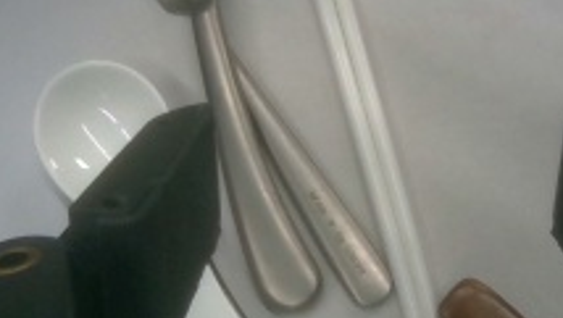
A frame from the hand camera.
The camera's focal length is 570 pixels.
Is it more than 200 mm from the camera to pixel (96, 198)?
[A] No [B] Yes
=> [A]
Depth estimate for pixel (461, 17), please.
[A] 542 mm [B] 196 mm [C] 275 mm [D] 386 mm
=> [B]
What depth would a depth sensor at the camera report for pixel (359, 211)?
[A] 1254 mm [B] 652 mm [C] 340 mm [D] 177 mm
=> [D]
Let me know the depth of pixel (472, 124).
[A] 83 mm [B] 178 mm
=> [B]
Work out how far pixel (388, 277) is from the camera's viewpoint.
[A] 268 mm [B] 165 mm
=> [B]
